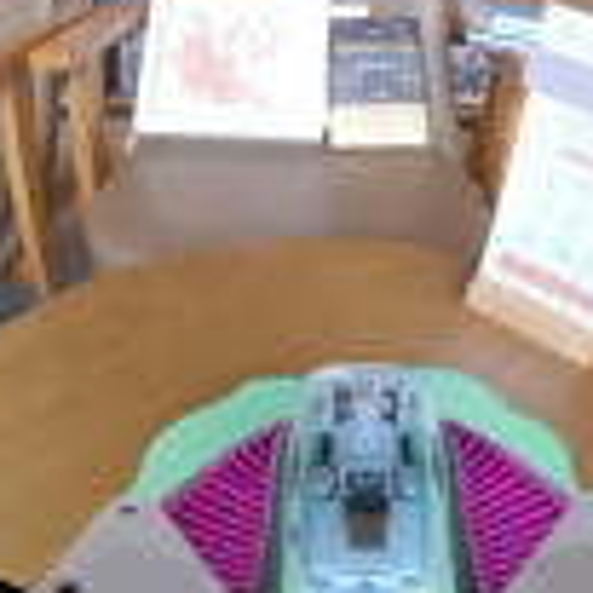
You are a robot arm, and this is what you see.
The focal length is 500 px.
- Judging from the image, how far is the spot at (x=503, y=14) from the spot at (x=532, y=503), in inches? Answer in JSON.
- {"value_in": 22.8}
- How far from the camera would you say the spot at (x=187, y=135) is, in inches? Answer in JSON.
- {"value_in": 29.1}
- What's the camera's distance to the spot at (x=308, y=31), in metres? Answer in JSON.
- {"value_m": 0.711}
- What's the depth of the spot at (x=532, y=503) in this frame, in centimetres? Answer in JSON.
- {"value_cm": 10.0}
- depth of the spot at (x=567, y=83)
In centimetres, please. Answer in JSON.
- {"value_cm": 23.3}
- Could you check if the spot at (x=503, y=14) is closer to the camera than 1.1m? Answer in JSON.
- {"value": true}
